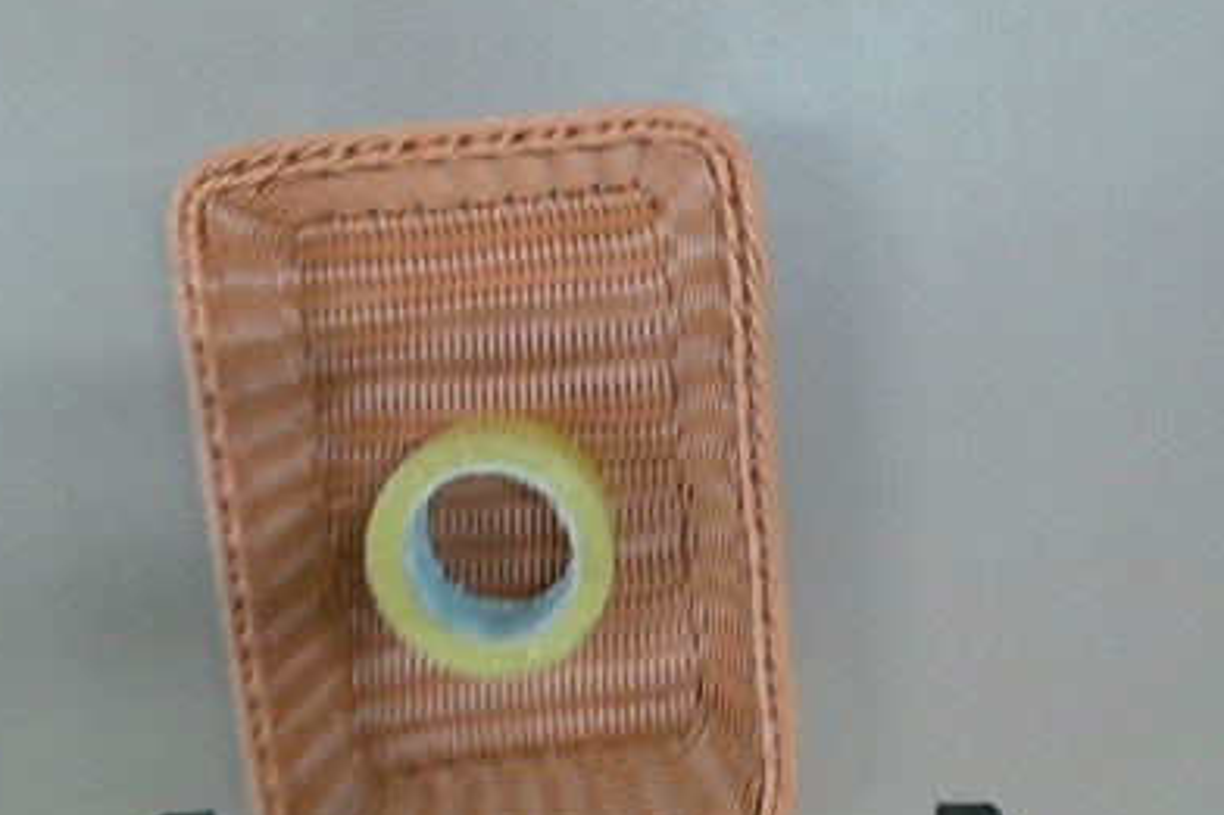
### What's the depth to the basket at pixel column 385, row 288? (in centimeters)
56.5 centimeters

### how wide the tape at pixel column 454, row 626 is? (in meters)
0.110 meters

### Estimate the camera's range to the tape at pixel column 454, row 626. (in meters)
0.555 meters

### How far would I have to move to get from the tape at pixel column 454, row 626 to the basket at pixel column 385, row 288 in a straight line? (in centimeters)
16.0 centimeters

